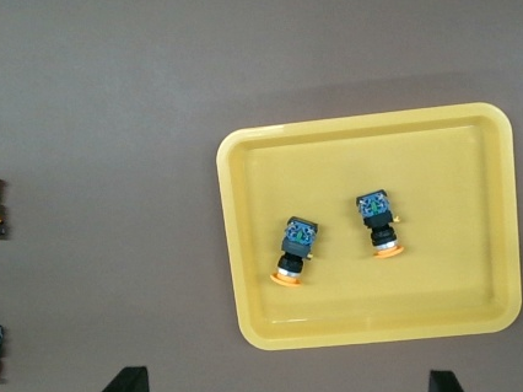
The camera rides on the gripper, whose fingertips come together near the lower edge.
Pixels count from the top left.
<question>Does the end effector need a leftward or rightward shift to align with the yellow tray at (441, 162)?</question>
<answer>right</answer>
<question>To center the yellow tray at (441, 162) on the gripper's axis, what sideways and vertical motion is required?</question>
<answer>0.15 m to the right, 0.07 m up</answer>
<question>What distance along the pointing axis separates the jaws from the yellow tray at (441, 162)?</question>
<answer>about 0.40 m</answer>
